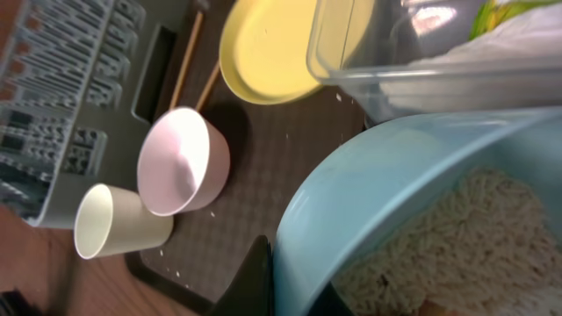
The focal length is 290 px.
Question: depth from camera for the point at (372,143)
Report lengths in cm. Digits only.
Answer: 9.0

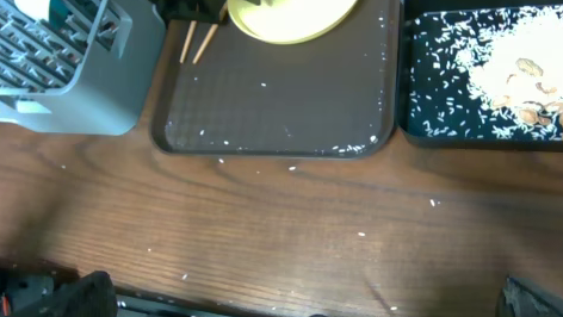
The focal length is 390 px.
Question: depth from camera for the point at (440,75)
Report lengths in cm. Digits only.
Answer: 40.1

